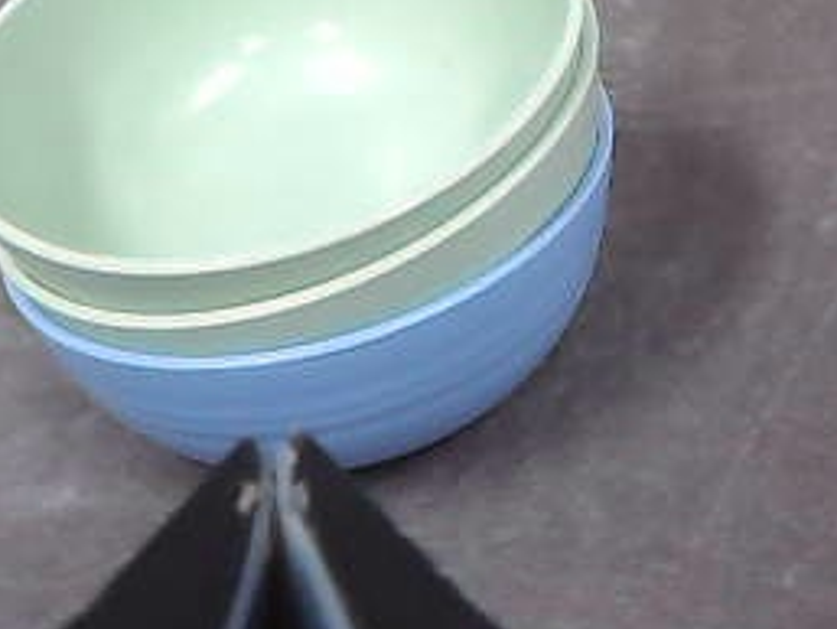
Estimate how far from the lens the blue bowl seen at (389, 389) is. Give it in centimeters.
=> 27.3 cm
